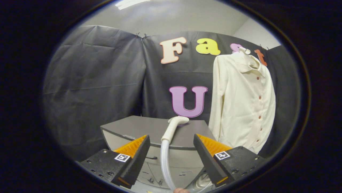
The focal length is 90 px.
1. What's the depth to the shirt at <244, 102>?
25.9 centimeters
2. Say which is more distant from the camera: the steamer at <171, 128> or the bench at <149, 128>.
the bench
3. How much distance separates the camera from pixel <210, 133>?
32.1 centimeters
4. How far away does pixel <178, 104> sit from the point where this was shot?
74.9 centimeters
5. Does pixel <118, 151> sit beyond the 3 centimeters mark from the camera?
yep
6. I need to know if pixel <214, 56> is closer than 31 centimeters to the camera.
nope
